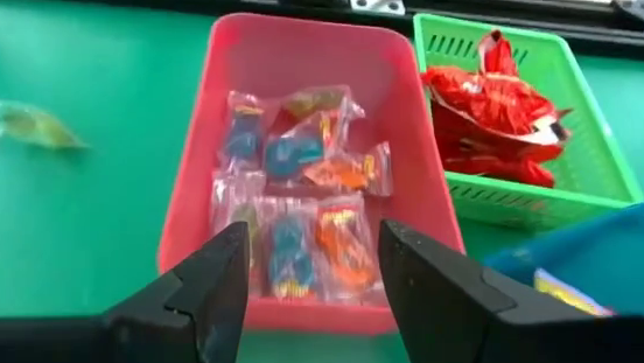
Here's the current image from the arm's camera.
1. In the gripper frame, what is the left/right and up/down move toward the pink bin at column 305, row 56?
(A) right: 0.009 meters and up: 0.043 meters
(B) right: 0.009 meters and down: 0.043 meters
A
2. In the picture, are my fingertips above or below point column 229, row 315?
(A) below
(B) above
B
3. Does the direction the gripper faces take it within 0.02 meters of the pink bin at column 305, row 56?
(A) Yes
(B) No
B
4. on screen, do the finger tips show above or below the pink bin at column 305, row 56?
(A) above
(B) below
B
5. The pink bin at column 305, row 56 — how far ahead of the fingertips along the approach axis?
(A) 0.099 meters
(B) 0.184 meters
B
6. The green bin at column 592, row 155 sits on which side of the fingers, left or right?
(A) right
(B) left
A
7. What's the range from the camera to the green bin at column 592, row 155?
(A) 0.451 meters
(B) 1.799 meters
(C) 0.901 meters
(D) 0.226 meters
D
